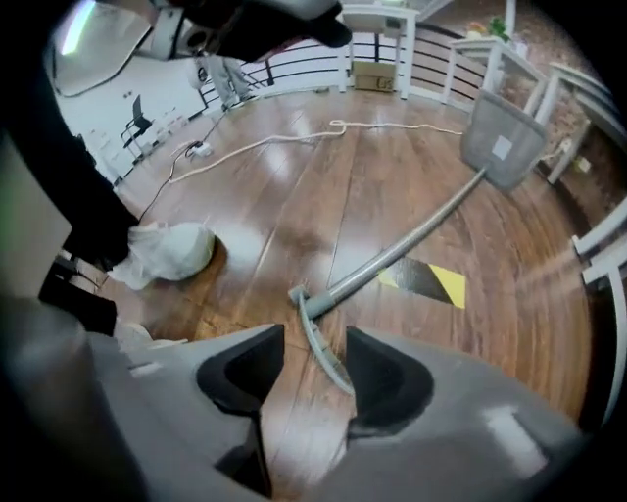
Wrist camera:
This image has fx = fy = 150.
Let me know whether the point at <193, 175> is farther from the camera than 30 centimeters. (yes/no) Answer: yes
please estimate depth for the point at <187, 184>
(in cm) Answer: approx. 38.5 centimeters
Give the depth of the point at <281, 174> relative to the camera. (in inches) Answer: approx. 12.0 inches
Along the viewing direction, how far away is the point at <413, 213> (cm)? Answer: approx. 21.7 centimeters
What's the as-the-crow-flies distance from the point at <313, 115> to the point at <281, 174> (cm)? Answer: approx. 43.2 centimeters
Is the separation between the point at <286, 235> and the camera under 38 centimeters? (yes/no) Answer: yes
